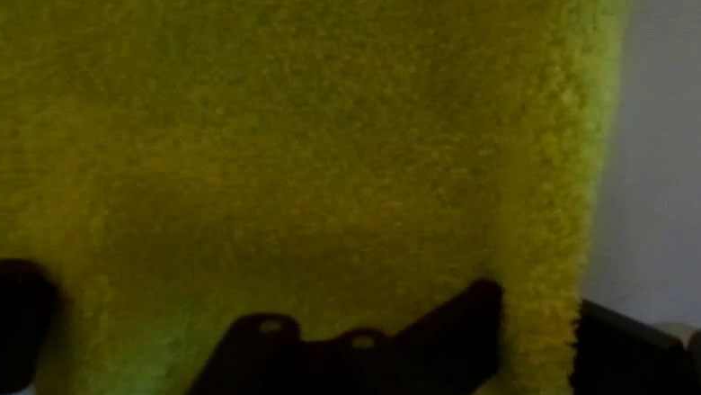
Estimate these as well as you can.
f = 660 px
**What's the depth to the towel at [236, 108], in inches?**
about 5.9 in

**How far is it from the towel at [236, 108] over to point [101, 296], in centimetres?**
about 5.5 cm

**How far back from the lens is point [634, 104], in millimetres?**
about 146 mm

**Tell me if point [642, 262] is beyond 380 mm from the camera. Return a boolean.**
false

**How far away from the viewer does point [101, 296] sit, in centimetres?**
about 15.8 cm

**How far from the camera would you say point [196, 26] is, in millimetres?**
about 146 mm

